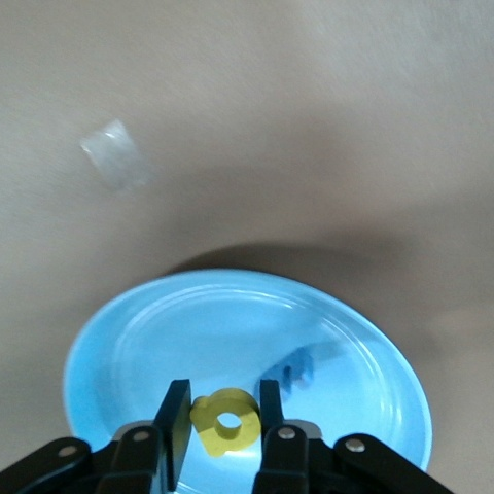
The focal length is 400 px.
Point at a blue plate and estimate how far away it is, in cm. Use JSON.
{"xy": [216, 328], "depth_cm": 21.0}
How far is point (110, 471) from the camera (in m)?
0.096
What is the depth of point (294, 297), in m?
0.190
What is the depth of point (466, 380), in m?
0.208
